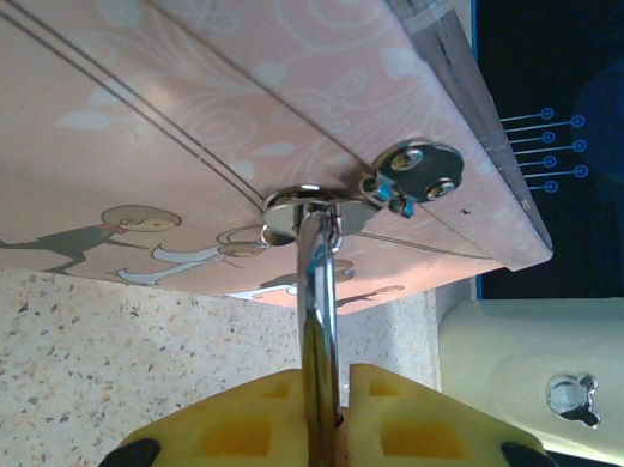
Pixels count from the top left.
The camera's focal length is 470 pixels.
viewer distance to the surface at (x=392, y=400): 7.4 cm
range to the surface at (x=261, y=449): 7.0 cm
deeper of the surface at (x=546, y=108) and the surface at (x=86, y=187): The surface at (x=546, y=108)
